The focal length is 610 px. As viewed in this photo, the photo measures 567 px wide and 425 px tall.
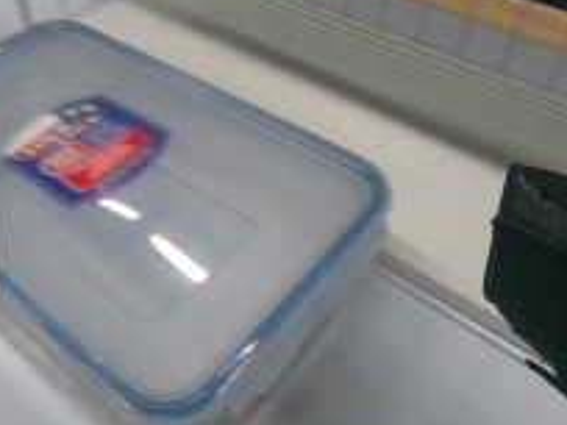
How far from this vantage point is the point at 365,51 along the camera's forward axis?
0.383 metres

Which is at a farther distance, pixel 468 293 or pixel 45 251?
pixel 468 293

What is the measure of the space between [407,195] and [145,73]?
0.133 m

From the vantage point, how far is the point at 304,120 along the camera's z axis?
330 millimetres

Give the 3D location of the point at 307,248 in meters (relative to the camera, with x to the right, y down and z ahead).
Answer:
(0.007, 0.011, 0.194)

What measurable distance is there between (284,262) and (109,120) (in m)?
0.091

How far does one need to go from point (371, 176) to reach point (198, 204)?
61mm

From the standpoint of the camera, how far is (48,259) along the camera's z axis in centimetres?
18.1

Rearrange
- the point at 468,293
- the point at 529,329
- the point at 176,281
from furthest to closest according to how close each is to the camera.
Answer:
the point at 468,293
the point at 176,281
the point at 529,329

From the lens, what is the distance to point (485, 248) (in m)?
0.276

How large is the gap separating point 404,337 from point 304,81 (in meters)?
0.164

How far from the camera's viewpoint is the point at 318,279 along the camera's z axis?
18.7 centimetres

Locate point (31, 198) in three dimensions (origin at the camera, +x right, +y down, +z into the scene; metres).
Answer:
(-0.086, -0.004, 0.196)

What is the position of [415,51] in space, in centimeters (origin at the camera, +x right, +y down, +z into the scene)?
(8.0, -10.0, 38.6)

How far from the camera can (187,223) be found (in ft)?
0.640

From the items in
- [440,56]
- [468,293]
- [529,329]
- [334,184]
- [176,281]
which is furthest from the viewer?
[440,56]

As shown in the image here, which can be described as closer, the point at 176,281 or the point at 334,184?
the point at 176,281

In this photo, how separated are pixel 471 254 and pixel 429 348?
4.6 centimetres

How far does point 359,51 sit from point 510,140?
10.6 centimetres

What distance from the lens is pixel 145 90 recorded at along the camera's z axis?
242 mm

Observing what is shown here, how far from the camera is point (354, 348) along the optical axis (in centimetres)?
25.1

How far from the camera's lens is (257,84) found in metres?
0.351
